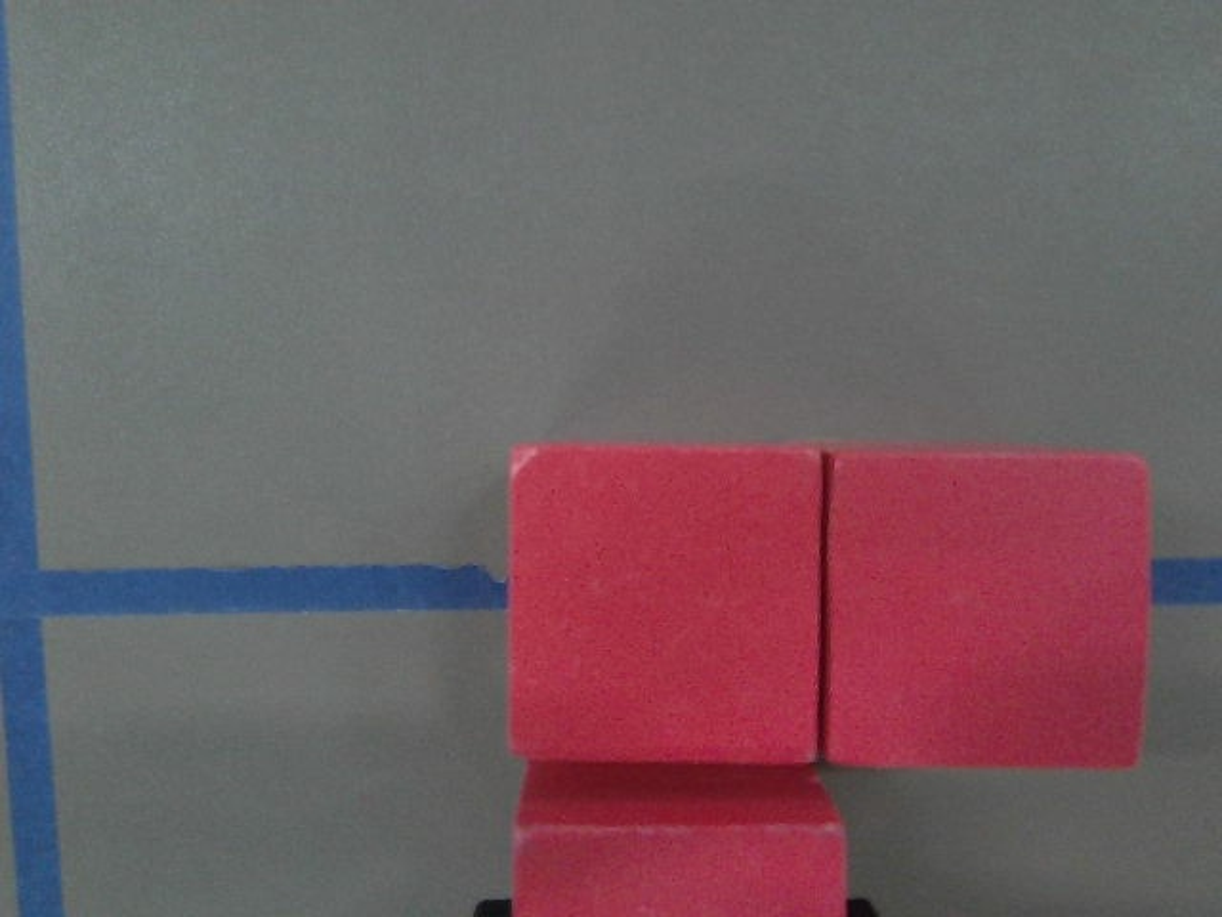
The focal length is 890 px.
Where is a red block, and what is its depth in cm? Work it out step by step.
Location: (663, 562)
Edge pixels: (663, 761), (666, 448)
Apparent size = sqrt((666 - 663)^2 + (761 - 448)^2) = 313 px
Actual size ≈ 5.0 cm
Depth = focal length * actual size / apparent size = 890 * 5.0 / 313 = 14.2 cm
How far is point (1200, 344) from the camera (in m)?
0.188
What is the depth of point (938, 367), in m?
0.188
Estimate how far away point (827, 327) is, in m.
0.187
